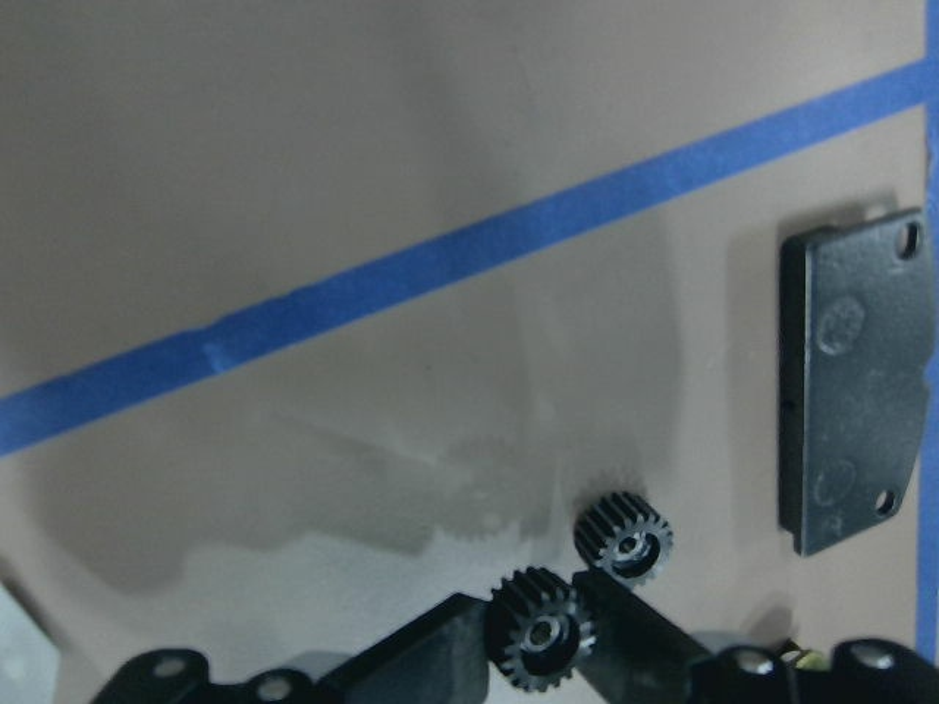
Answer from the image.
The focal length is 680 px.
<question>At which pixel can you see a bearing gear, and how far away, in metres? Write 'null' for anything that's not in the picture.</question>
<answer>(542, 632), 0.131m</answer>
